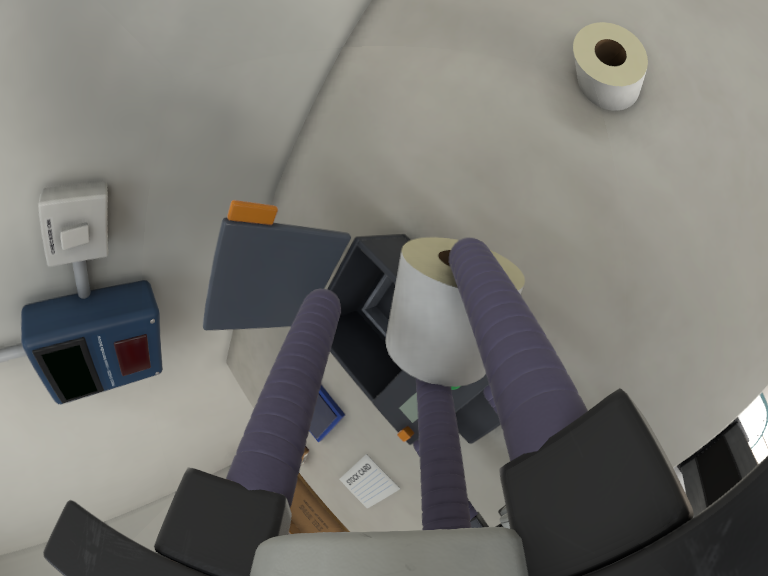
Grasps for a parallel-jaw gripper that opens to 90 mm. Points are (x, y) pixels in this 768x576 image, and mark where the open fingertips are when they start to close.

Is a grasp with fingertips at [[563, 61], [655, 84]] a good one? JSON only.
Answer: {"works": true}

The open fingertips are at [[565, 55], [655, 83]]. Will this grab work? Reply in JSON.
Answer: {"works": true}

